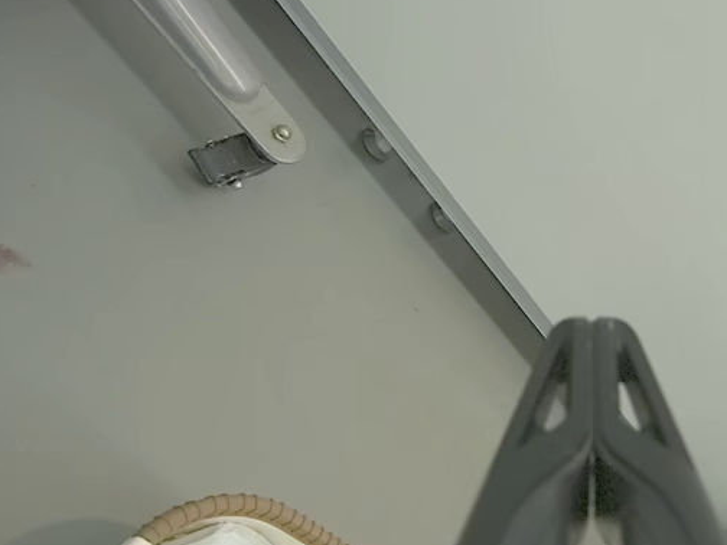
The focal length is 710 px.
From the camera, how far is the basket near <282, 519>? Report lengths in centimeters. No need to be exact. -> 40 centimeters
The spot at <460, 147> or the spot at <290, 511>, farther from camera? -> the spot at <460, 147>
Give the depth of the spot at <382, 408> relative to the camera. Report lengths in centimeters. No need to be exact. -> 67 centimeters
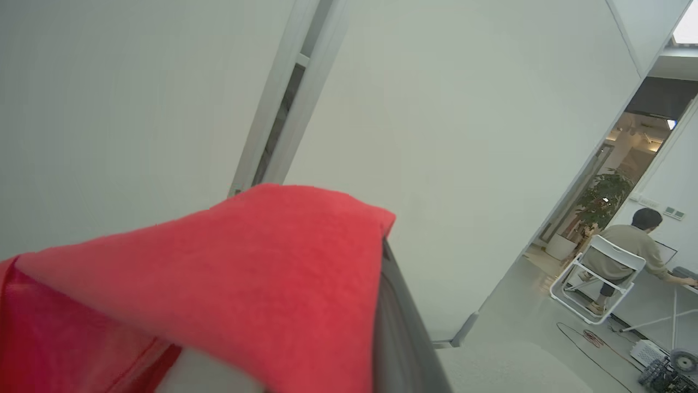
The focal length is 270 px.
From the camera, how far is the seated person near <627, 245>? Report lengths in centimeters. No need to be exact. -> 210 centimeters
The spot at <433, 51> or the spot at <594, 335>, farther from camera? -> the spot at <594, 335>
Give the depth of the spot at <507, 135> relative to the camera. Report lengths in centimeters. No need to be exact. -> 70 centimeters
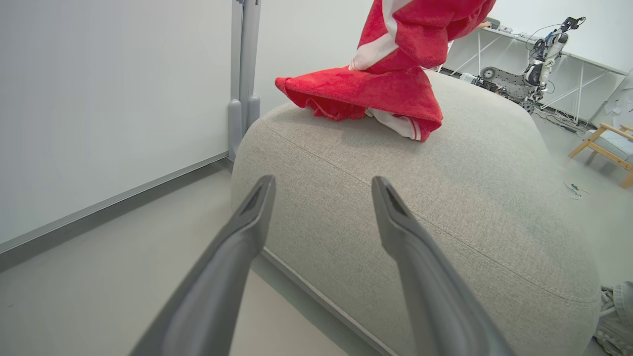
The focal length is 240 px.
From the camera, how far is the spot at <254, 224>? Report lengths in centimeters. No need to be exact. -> 8 centimeters
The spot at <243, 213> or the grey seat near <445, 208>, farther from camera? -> the grey seat near <445, 208>
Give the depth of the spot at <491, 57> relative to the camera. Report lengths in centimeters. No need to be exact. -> 302 centimeters
